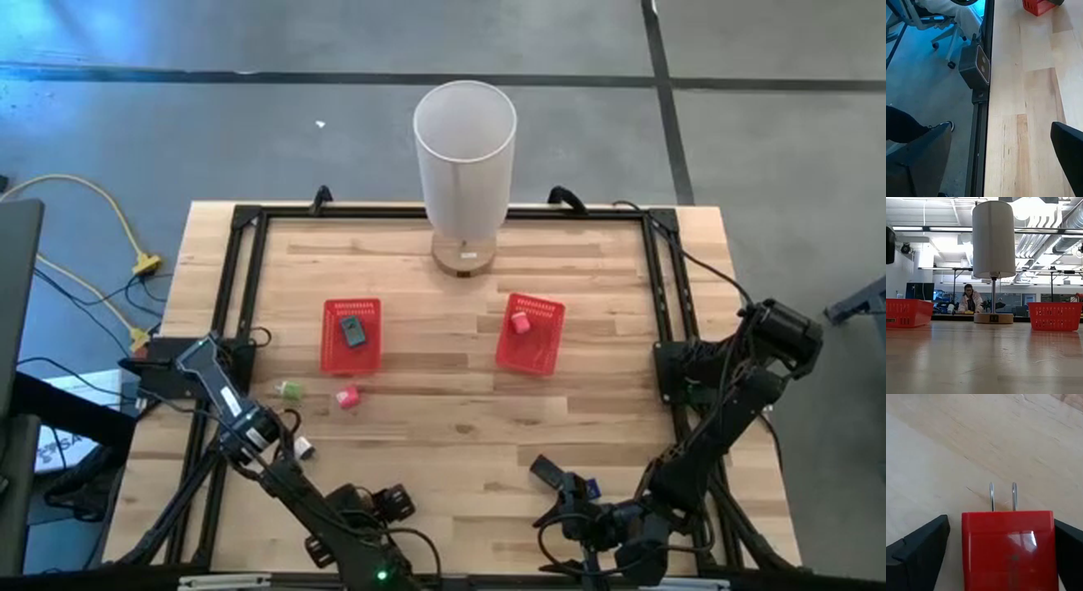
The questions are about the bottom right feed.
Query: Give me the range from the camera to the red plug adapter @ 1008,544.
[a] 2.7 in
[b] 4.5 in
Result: a
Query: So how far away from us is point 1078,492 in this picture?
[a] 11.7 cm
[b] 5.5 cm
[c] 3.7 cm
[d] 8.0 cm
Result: d
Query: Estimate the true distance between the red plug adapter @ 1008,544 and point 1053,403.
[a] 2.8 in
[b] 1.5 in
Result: a
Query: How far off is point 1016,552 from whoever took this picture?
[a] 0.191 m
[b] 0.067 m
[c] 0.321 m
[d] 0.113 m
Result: b
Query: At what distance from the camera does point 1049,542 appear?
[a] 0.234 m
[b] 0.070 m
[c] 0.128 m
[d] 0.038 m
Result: b
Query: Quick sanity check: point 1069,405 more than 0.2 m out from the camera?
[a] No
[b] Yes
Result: a
